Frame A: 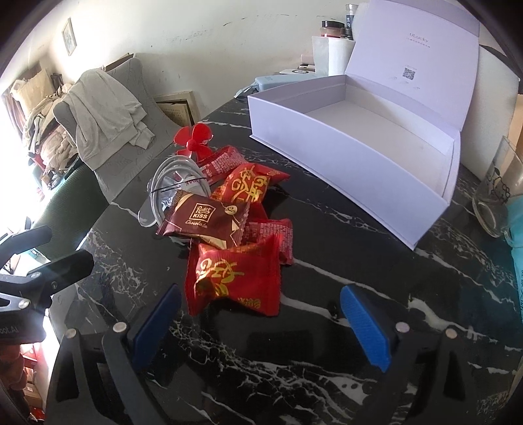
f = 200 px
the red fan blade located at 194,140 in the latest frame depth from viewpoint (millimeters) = 207
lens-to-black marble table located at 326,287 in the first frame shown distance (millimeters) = 131
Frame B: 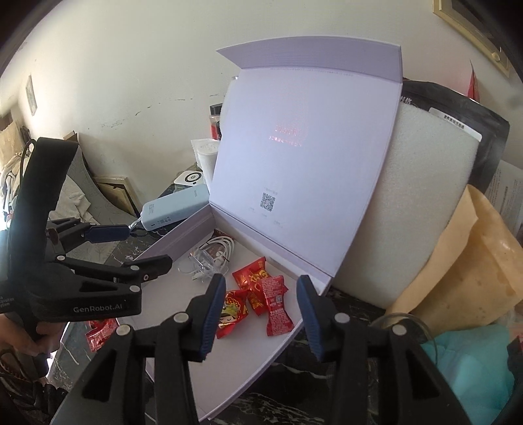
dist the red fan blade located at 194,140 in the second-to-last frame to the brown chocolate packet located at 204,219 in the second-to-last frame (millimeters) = 120
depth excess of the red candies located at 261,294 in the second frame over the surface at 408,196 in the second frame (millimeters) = 86
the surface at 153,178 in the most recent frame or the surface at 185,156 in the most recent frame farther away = surface at 153,178 in the most recent frame
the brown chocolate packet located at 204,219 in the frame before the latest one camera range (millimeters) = 139
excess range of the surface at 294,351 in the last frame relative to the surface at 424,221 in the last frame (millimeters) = 56
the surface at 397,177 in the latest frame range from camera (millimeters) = 156
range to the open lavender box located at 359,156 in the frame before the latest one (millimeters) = 135
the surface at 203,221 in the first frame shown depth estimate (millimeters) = 139
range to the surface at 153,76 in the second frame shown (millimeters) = 389
